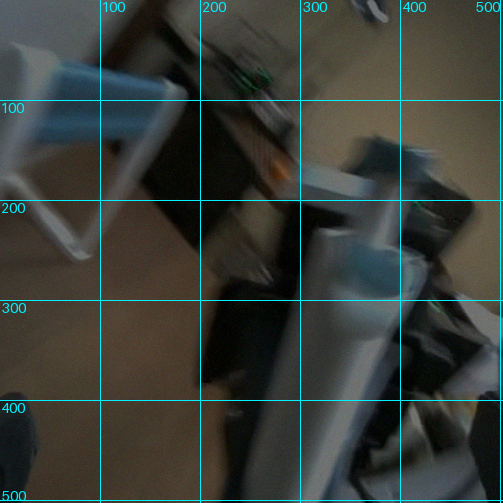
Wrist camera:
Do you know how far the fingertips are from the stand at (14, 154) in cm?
approx. 32.2 cm
